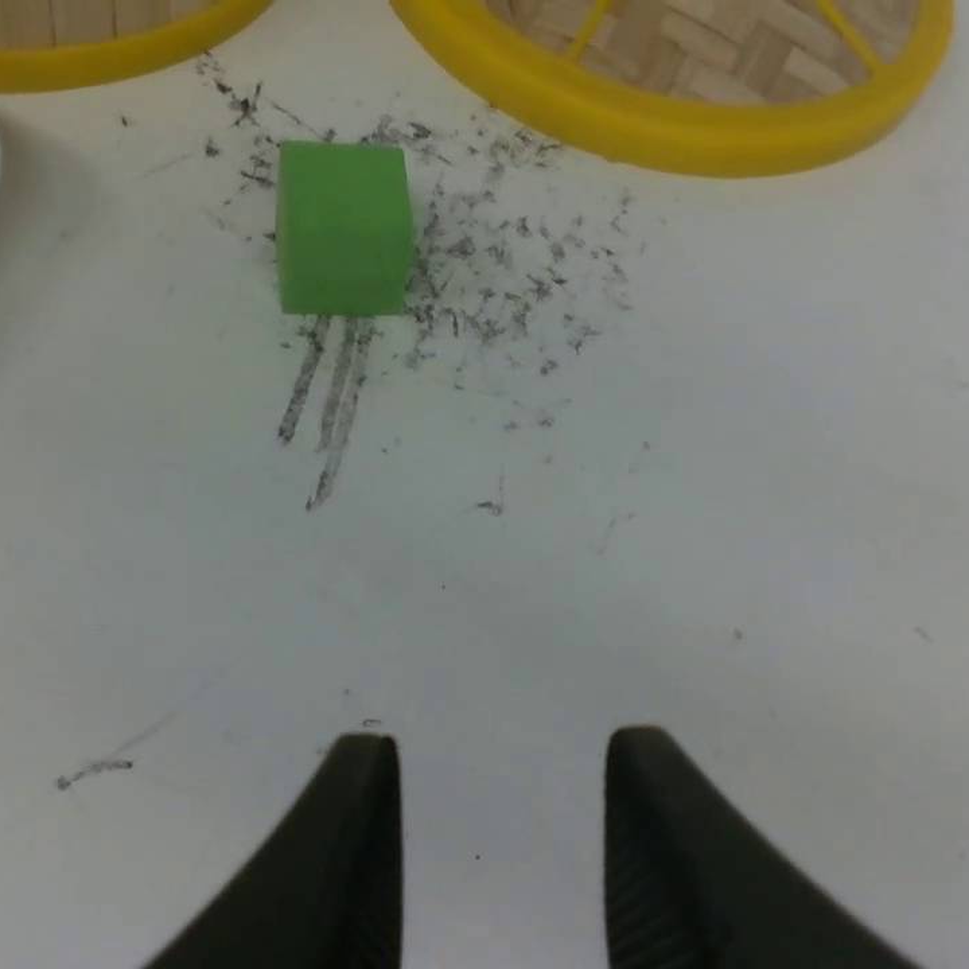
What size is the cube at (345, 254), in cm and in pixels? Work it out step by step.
Actual size: about 4.7 cm
Edges: (345, 144), (345, 315)
Size in pixels = 315 - 144 = 171 px
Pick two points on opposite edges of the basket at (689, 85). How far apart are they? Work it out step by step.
Actual size: about 16.0 cm
Edges: (470, 87), (925, 87)
Size in pixels = 925 - 470 = 455 px
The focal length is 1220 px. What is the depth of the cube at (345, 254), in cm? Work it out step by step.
Distance = focal length * actual size / size in pixels = 1220 * 4.7 / 171 = 33.5 cm
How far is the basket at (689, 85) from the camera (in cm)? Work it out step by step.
Distance = focal length * actual size / size in pixels = 1220 * 16.0 / 455 = 42.9 cm
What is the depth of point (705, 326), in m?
0.38
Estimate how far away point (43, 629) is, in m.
0.29
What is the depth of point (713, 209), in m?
0.40
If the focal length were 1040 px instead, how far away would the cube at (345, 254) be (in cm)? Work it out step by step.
Distance = focal length * actual size / size in pixels = 1040 * 4.7 / 171 = 28.6 cm
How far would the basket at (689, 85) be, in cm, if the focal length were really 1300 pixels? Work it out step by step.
Distance = focal length * actual size / size in pixels = 1300 * 16.0 / 455 = 45.7 cm
